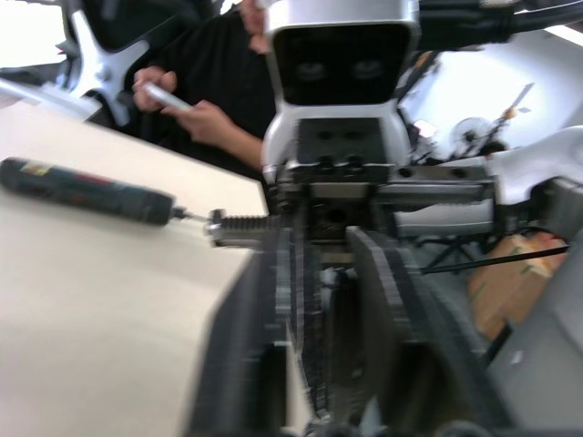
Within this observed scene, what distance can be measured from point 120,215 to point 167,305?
0.13m

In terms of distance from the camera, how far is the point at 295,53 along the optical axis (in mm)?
112

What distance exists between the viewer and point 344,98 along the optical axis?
0.425 feet

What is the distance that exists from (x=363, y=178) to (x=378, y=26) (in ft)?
0.16

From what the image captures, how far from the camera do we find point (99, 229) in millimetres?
368

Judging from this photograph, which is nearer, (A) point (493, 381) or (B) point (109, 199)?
(A) point (493, 381)

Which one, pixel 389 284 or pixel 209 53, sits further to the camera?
pixel 209 53

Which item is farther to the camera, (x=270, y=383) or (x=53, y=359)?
(x=53, y=359)

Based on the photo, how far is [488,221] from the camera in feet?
0.97

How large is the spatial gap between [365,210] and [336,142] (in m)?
0.03

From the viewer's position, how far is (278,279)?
0.07 meters

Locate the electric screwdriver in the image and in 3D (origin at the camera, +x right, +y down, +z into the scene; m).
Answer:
(86, 189), at (-0.212, -0.028, 0.371)

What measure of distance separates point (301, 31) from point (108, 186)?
0.34 metres

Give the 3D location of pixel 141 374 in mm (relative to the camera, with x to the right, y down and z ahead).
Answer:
(-109, 115, 259)

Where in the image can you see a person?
[197,109]

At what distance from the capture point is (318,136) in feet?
0.44

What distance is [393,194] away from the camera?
13.7cm

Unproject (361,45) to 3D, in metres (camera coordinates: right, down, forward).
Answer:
(0.021, -0.051, 0.108)

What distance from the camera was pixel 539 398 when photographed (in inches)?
9.63
